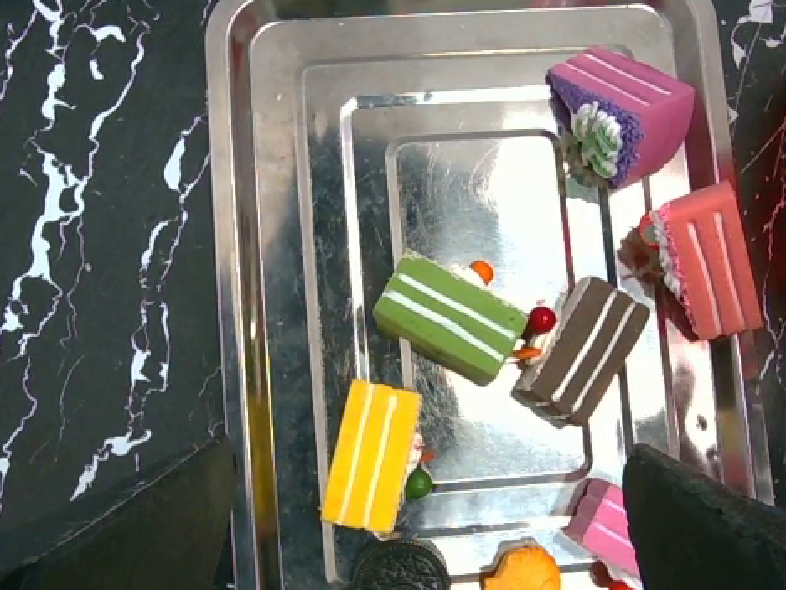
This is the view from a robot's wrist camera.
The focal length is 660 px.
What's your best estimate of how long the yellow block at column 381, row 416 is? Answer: 6.3 cm
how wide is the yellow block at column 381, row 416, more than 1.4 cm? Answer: yes
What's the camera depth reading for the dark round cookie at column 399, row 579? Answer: 29.9 cm
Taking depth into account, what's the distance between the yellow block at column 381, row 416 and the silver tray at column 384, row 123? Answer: 15.2 cm
